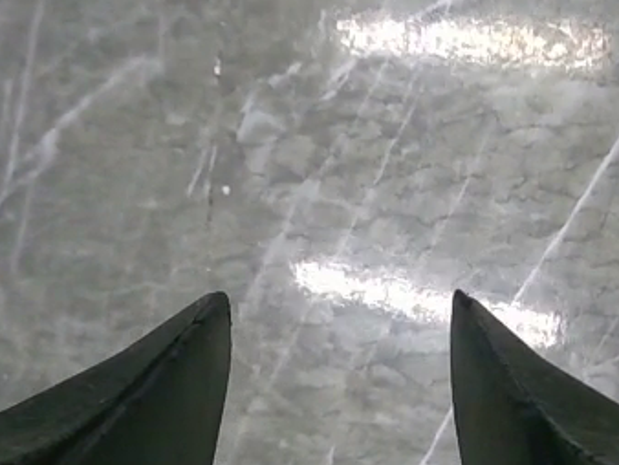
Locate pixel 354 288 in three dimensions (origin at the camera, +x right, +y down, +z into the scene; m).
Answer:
(0.019, 0.024, 0.306)

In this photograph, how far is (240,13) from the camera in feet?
1.050

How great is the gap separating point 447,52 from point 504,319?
4.12 inches

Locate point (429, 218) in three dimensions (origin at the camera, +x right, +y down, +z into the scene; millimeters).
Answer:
(48, -5, 284)

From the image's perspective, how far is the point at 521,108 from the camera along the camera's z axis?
25.9cm

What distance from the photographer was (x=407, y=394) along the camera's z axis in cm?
29.9

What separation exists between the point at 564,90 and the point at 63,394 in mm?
209

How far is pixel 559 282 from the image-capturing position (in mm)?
259

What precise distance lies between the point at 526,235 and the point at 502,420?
18.5 centimetres

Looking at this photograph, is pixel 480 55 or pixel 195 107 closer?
pixel 480 55

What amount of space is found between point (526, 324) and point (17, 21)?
312mm

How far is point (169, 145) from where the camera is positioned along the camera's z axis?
0.352m

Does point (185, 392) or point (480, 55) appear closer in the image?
point (185, 392)

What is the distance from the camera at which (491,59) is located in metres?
0.262

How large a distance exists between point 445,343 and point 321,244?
0.068m

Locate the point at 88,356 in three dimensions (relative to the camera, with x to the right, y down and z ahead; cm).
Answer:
(-11.9, 6.7, 40.2)

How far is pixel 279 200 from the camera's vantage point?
0.321 m

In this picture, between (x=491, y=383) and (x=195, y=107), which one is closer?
(x=491, y=383)

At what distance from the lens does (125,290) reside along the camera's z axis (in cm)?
38.1

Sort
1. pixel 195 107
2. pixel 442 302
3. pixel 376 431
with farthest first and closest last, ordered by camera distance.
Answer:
pixel 195 107, pixel 376 431, pixel 442 302

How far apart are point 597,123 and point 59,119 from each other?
0.276 m

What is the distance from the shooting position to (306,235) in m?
0.316

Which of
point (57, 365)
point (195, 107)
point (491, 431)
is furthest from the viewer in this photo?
point (57, 365)
